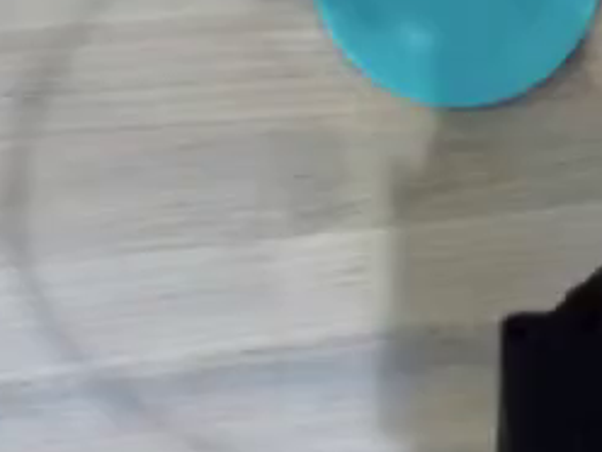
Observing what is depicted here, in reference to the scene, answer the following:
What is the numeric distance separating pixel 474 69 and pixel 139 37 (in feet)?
0.430

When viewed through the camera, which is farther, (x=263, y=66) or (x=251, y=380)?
(x=251, y=380)

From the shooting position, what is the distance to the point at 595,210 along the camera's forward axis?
14.25 inches

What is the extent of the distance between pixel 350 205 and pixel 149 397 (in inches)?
4.61

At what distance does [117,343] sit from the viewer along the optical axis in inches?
15.28

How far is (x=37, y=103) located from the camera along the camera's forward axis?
0.370 m

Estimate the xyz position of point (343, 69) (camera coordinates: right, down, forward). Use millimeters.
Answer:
(18, -63, 358)

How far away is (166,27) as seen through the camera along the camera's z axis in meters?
0.361

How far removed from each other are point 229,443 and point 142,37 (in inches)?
6.78

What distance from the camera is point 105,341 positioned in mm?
388

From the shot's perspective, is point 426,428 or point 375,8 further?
point 426,428

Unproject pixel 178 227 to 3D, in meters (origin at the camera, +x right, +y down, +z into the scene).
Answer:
(-0.048, 0.000, 0.376)

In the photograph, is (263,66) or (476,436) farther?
(476,436)

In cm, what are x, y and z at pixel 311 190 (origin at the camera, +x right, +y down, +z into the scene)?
(0.5, -1.4, 36.9)

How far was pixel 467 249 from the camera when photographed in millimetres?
370

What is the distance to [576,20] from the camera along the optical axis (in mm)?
339

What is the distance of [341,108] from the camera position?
361mm

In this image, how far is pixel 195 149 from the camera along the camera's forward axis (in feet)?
1.212

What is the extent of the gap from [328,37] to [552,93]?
0.308ft

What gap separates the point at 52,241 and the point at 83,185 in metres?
0.026

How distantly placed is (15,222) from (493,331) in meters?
0.199
